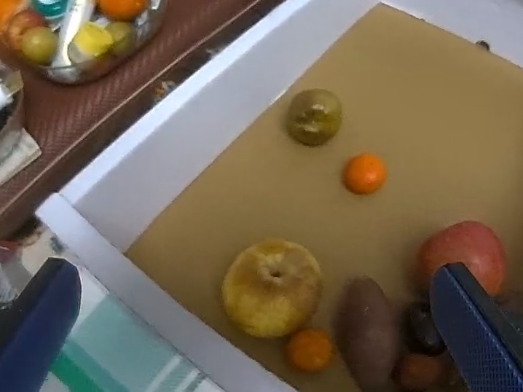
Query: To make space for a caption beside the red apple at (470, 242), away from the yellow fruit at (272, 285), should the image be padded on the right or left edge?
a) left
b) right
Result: b)
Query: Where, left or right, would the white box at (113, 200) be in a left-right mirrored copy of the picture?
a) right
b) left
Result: a)
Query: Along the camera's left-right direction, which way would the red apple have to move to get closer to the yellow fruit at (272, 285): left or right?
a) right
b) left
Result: b)
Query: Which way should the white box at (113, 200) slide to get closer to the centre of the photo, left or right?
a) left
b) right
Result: b)
